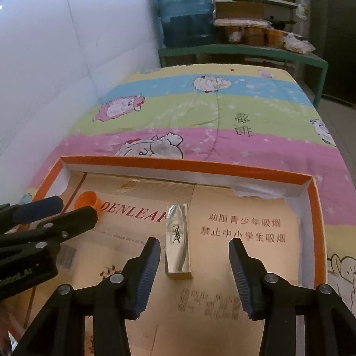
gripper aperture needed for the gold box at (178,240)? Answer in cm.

1.7 centimeters

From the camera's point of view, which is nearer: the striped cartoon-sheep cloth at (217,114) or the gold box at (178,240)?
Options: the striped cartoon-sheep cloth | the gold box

the gold box

